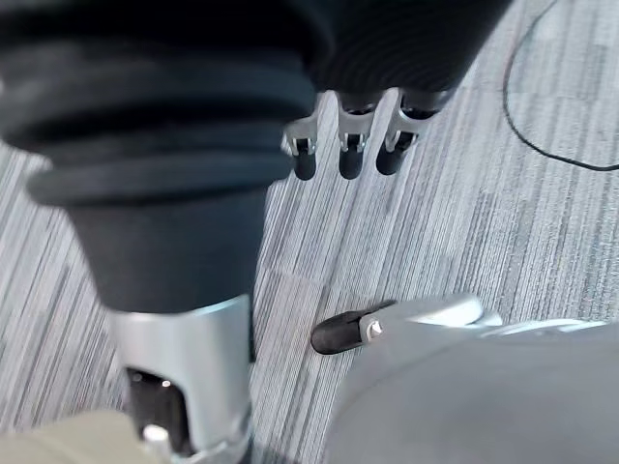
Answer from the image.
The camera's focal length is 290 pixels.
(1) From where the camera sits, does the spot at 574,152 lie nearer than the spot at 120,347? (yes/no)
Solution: no
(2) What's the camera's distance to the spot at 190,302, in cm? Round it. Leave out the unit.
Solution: 7
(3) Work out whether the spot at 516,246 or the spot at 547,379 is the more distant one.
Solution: spot at 516,246
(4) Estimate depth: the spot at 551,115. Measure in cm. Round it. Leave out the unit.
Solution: 54
